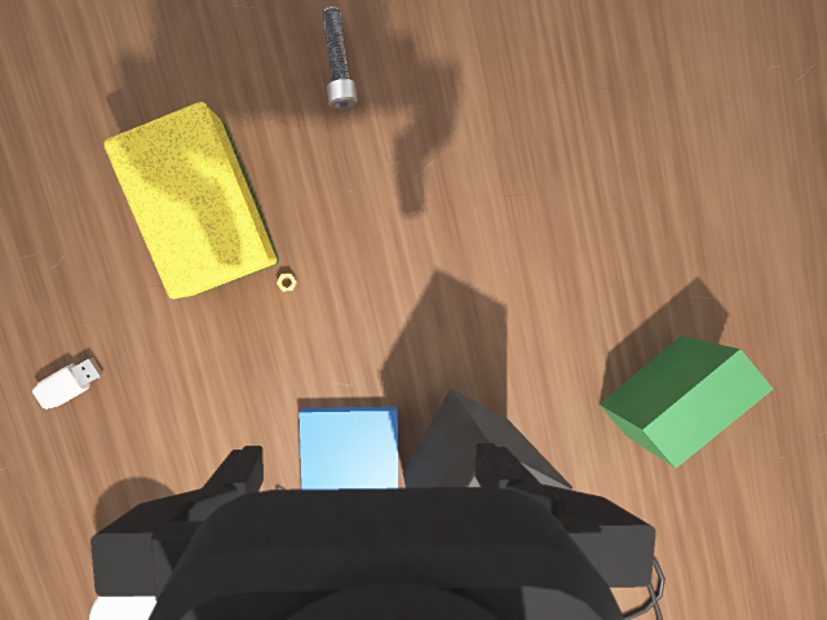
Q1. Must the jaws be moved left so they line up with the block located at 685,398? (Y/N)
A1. N

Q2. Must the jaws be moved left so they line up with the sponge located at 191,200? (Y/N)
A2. Y

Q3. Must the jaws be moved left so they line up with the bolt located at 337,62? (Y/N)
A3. Y

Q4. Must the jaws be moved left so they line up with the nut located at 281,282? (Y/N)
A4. Y

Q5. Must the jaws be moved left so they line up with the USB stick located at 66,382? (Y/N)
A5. Y

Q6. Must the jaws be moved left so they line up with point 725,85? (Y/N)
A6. N

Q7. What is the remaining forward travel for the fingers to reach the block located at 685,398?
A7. That'd be 6.5 centimetres.

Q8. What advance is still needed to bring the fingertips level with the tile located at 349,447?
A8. The tile located at 349,447: 9.9 centimetres.

